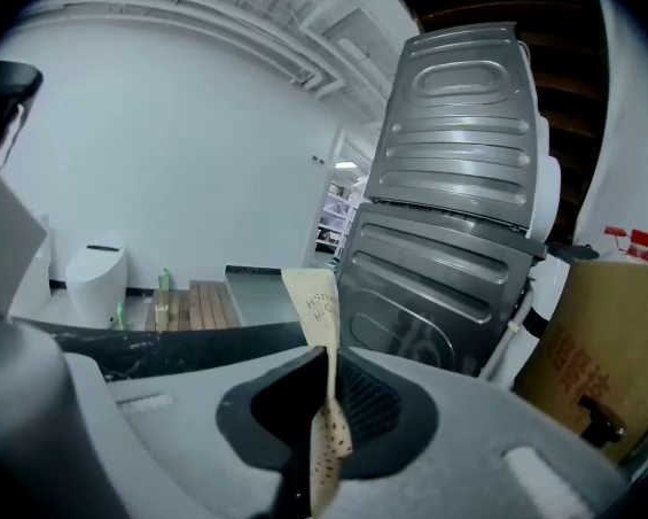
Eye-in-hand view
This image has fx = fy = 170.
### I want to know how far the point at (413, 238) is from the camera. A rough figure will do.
42 cm from the camera.

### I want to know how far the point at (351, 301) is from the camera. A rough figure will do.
Roughly 57 cm from the viewpoint.

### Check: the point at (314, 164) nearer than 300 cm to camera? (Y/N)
Y

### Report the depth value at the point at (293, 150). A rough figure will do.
Roughly 175 cm.

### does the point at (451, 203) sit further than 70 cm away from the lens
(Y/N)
N

